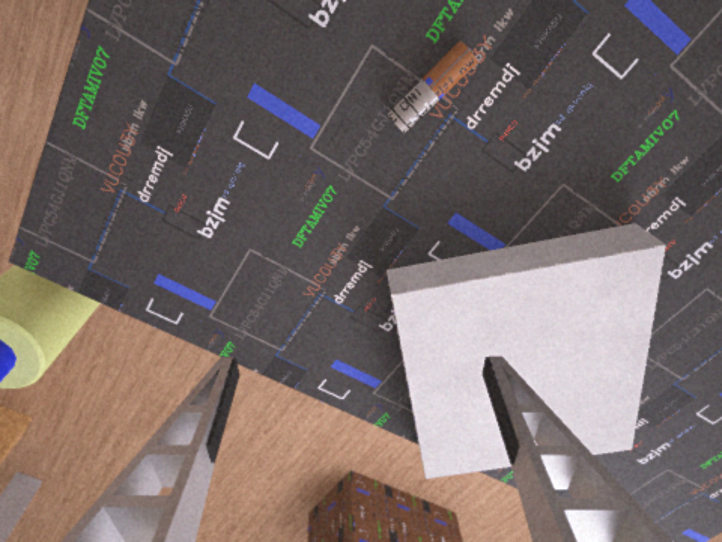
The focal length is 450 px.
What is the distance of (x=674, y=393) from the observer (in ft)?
1.57

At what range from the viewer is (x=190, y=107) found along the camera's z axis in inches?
12.38

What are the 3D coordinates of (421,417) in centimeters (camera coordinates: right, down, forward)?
(5.6, 13.7, 42.4)

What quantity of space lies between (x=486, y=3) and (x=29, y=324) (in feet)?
1.46

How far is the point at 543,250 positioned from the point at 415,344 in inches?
5.03

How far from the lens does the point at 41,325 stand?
0.40m

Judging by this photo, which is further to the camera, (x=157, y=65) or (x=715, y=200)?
(x=715, y=200)

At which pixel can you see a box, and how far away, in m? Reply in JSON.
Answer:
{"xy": [543, 328], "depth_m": 0.378}

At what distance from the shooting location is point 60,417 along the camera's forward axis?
1702 mm

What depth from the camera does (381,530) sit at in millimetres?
1776

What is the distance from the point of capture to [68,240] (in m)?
0.36

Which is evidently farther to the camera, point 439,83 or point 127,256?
point 127,256

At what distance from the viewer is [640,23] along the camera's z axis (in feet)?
1.00

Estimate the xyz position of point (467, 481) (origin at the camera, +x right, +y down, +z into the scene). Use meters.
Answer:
(0.462, 0.923, 1.998)

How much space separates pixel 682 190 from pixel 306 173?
0.30 m

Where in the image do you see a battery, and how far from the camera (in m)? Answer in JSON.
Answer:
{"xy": [433, 86], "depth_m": 0.300}

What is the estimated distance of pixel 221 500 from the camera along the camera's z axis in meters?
2.00

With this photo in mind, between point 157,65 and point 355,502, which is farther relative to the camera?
point 355,502

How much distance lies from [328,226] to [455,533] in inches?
81.46
